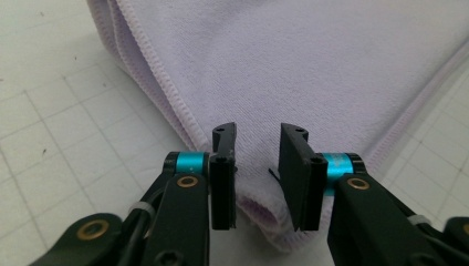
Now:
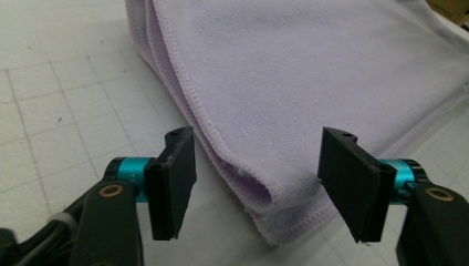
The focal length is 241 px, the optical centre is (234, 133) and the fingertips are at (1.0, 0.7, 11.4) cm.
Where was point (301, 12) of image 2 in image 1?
out of view
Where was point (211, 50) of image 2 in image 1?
[193, 45]
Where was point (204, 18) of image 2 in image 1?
[180, 9]
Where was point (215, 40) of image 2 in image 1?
[195, 31]
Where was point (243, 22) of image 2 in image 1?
[224, 3]
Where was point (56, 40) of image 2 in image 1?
[28, 65]
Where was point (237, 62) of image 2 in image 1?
[221, 51]
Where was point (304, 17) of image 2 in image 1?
out of view
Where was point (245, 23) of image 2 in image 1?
[226, 5]
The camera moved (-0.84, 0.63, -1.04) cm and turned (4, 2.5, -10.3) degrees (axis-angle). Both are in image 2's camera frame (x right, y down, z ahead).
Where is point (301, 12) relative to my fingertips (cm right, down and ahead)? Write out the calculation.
Match in image 1: out of view, so can't triangulate
Depth ≈ 22.0 cm
Right of the camera = (x − centre x) × depth / focal length = (301 − 234) × 22.0 / 241 = 6.1 cm
Down from the camera = (y − centre y) × depth / focal length = (12 − 133) × 22.0 / 241 = -11.0 cm
Offset = (right, down, depth) − fingertips = (6.1, -11.0, 22.0) − (1.0, 0.7, 11.4) = (5.1, -11.7, 10.6) cm
If I closed now, would that point be between the fingertips? no
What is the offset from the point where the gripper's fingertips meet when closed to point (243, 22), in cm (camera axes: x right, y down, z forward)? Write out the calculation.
Match in image 1: (224, 3)
Lens distortion: small
Corrected for the turn = (224, 3) rotated by (-4, -2.5, 10.3) degrees = (235, 23)
Parallax in x = 235 − 243 = -8 px, too small to triangulate
Depth ≈ 18.6 cm
Right of the camera = (x − centre x) × depth / focal length = (243 − 234) × 18.6 / 241 = 0.7 cm
Down from the camera = (y − centre y) × depth / focal length = (22 − 133) × 18.6 / 241 = -8.6 cm
Offset = (right, down, depth) − fingertips = (0.7, -8.6, 18.6) − (1.0, 0.7, 11.4) = (-0.3, -9.3, 7.2) cm
If I closed now, would that point be between the fingertips? no
